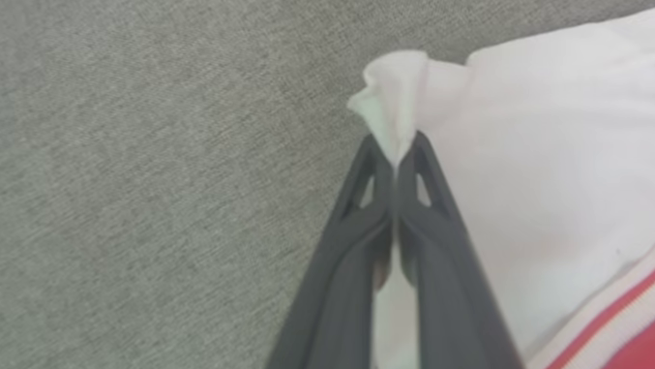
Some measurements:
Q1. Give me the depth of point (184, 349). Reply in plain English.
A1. The estimated depth of point (184, 349) from the camera is 16.9 cm.

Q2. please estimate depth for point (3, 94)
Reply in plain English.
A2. The camera depth at point (3, 94) is 18.5 cm.

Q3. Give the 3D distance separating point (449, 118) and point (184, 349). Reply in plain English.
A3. The segment joining point (449, 118) and point (184, 349) has a length of 11.3 cm.

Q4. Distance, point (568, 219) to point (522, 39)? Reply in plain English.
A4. As the crow flies, point (568, 219) to point (522, 39) is 6.2 cm.

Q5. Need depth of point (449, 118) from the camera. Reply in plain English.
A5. The distance from the camera to point (449, 118) is 15.4 cm.

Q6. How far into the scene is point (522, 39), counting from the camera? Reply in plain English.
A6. The distance between the lens and point (522, 39) is 14.8 cm.

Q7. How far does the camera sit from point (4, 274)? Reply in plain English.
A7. The camera depth at point (4, 274) is 18.2 cm.

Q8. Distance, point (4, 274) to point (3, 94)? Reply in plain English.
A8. A string stretched from point (4, 274) to point (3, 94) would measure 6.3 cm.

